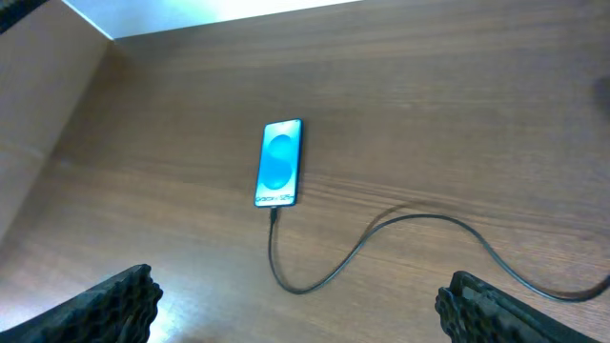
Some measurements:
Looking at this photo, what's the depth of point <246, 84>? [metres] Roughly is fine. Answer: 0.65 m.
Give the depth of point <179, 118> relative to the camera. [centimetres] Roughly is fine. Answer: 70 cm.
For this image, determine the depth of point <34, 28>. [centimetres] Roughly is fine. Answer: 80 cm.
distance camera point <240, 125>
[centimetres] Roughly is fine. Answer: 61 cm.
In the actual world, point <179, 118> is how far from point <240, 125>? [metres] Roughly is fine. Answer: 0.18 m.
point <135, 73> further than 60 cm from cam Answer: Yes.
